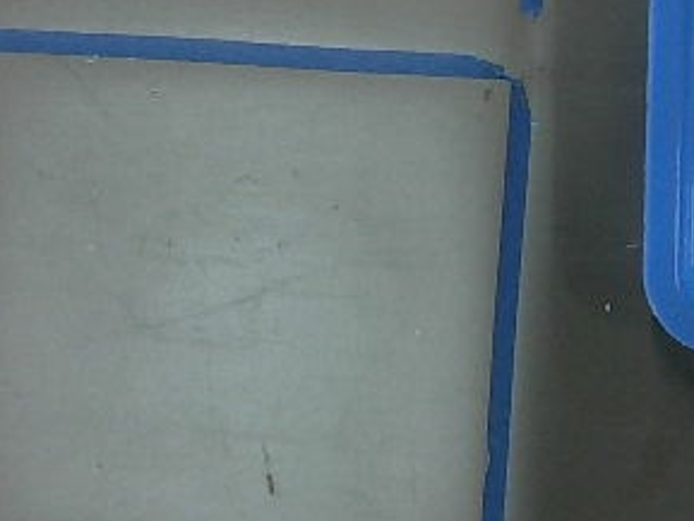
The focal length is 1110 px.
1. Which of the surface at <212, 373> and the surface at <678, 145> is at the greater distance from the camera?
That would be the surface at <212, 373>.
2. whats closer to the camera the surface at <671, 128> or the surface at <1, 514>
The surface at <671, 128> is closer to the camera.
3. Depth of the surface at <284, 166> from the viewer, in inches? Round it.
It's about 19 inches away.
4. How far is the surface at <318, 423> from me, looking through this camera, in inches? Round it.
Its depth is about 20 inches.
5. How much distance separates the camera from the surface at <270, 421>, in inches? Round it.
21 inches or so.
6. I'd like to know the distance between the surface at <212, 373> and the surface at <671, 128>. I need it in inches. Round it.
Straight line: 9 inches.
